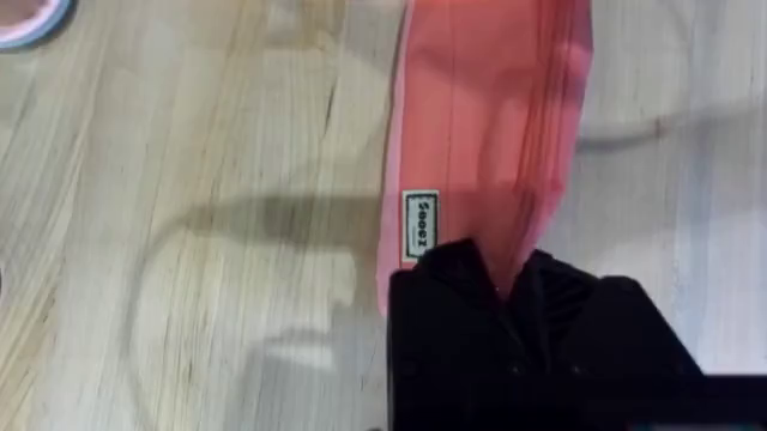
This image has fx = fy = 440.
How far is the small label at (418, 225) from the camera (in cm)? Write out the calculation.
Actual size ≈ 1.8 cm
Opposite edges: (403, 225), (436, 225)
Apparent size = 436 − 403 = 33 px
Depth = focal length × actual size ÷ apparent size = 440 × 1.8 ÷ 33 = 24.0 cm
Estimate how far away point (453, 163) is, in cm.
21.5
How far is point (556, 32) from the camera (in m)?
0.184
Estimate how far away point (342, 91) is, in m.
0.270
